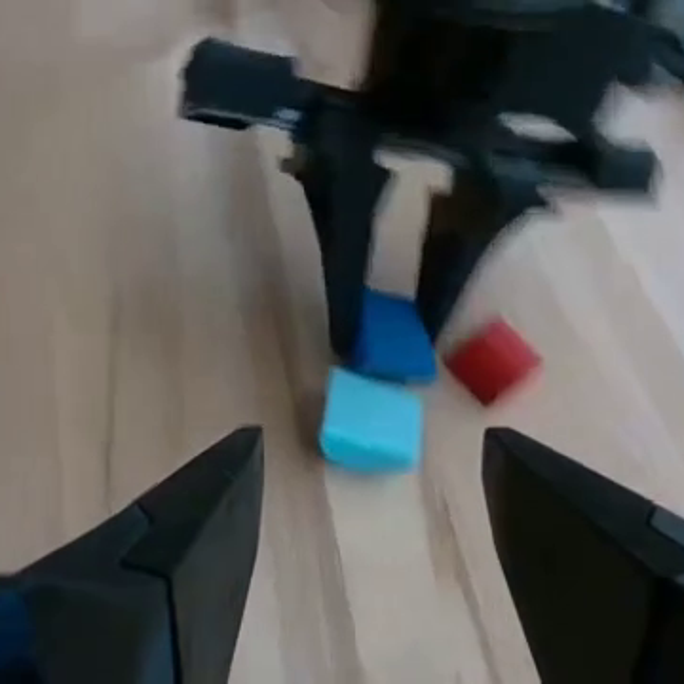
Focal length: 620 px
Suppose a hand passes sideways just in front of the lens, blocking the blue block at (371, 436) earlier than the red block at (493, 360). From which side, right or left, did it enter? left
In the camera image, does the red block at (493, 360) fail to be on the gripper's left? yes
